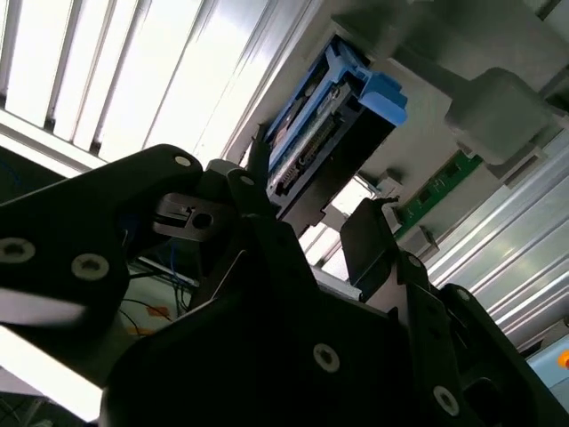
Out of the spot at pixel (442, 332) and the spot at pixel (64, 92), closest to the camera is the spot at pixel (442, 332).
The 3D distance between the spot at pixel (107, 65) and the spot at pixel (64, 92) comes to 4.6 centimeters.
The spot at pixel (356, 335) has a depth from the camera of 7.9 centimeters.
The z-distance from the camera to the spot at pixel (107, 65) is 26.8 centimeters.
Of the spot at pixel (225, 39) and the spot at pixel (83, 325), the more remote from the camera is the spot at pixel (225, 39).
